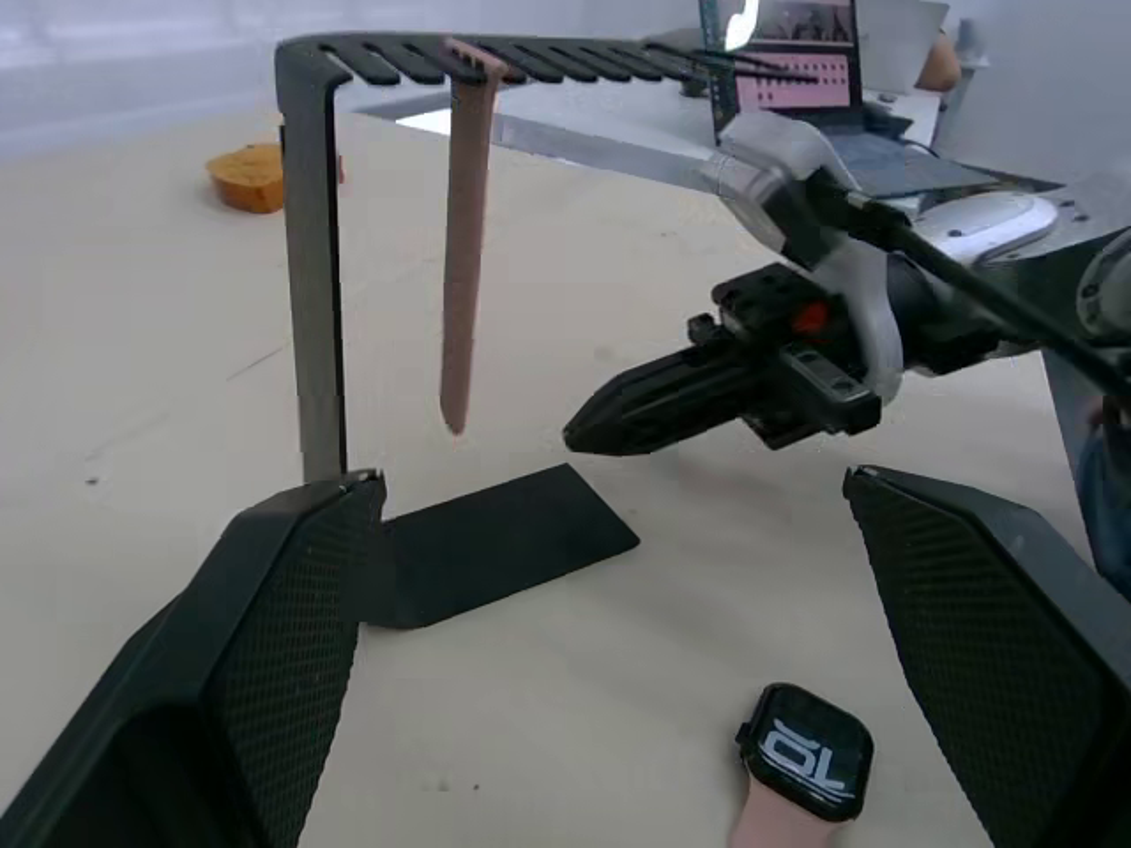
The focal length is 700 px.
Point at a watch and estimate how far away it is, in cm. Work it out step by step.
Position in the image: (806, 751)
Endpoints: (745, 765), (868, 771)
Apparent span = sqrt((868 - 745)**2 + (771 - 765)**2) = 123 px
Actual span ~ 3.6 cm
Distance from the camera = focal length * actual span / apparent span = 700 * 3.6 / 123 = 20.5 cm
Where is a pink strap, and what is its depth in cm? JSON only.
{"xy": [771, 822], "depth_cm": 19.4}
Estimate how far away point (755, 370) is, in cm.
24.8
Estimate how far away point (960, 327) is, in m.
0.253
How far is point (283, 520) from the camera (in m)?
0.074
